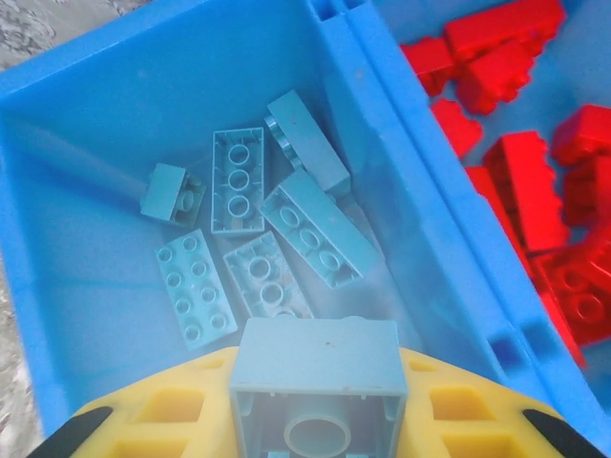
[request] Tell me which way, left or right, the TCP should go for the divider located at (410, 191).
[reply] right
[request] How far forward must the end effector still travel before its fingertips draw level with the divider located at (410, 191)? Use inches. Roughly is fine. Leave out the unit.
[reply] 2
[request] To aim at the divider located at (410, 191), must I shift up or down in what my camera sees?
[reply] up
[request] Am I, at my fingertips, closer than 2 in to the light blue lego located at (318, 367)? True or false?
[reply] true
